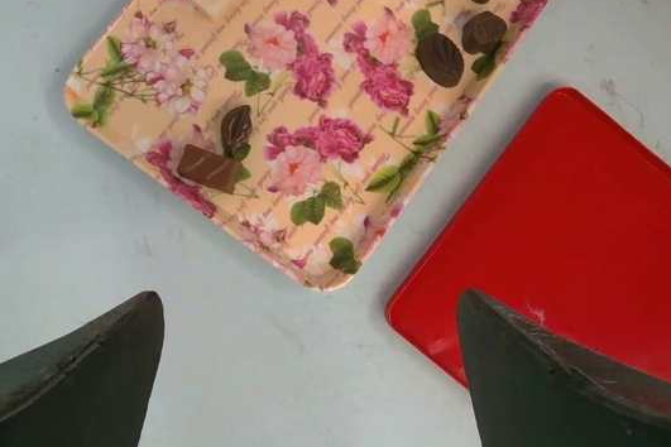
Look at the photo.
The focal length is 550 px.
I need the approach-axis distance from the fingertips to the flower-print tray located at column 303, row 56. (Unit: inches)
9.2

